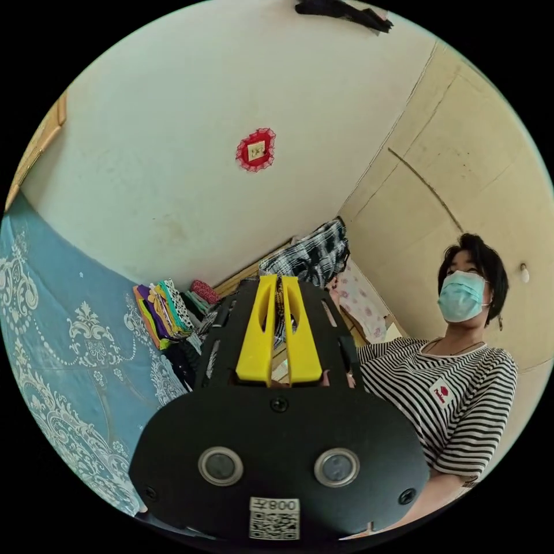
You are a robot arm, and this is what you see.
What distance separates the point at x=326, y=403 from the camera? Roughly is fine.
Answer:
5 cm
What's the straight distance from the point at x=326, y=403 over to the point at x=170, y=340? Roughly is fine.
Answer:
120 cm
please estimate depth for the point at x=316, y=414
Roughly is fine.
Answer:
4 cm
